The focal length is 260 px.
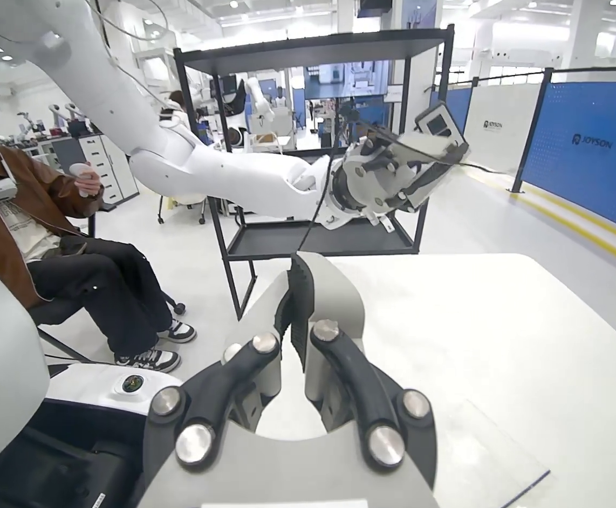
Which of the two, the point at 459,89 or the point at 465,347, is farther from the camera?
the point at 459,89

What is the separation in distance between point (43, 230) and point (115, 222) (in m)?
1.397

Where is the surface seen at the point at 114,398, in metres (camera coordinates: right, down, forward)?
(-0.381, 0.285, 0.501)

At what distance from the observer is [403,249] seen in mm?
885

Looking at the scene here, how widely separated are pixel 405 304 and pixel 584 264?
56.27 inches

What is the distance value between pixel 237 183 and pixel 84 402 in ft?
1.719

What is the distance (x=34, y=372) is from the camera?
0.333 m

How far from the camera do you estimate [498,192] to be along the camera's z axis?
2.015 meters

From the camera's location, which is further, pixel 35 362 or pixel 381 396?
pixel 35 362

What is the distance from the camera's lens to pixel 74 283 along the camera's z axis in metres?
0.688

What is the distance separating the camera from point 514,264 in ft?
1.677

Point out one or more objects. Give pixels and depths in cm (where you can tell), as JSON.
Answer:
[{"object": "tie", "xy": [320, 210]}, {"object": "black shelf rack", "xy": [319, 43], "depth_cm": 62.8}]

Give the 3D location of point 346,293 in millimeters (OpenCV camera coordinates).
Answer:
(13, 14, 94)

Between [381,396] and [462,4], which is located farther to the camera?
[462,4]

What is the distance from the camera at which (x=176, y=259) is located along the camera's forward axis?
1.510 metres

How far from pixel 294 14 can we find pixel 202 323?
4865mm

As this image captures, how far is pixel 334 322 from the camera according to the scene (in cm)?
8.5

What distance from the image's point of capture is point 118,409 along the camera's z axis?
488 mm
